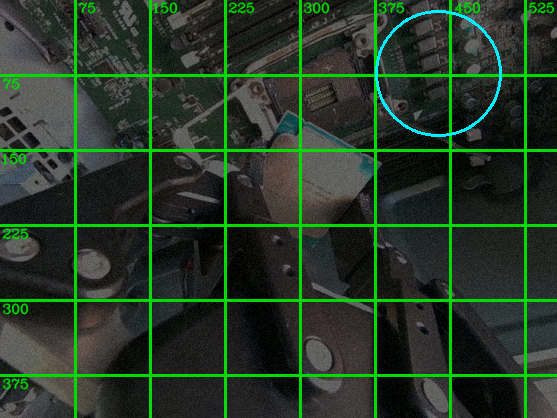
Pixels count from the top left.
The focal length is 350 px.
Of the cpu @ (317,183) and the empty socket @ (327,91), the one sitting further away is the empty socket.
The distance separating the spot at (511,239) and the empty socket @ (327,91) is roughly 14.1 cm.
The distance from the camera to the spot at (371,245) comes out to 12.7 cm.
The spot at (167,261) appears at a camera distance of 32.8 cm.
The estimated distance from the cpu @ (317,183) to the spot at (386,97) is 11.1 cm.
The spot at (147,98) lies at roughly 23.1 cm from the camera.
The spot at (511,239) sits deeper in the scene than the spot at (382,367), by 12.0 cm.
